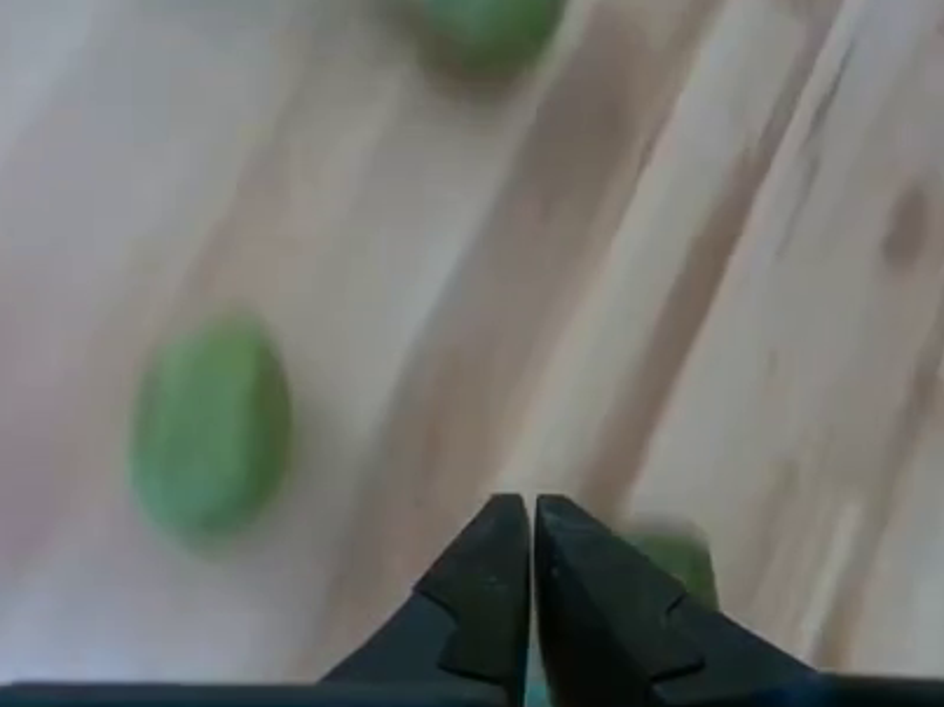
[INFO] camera range to the green fruit at 209,457: 0.19 meters
[INFO] the green fruit at 209,457 width: 0.04 meters
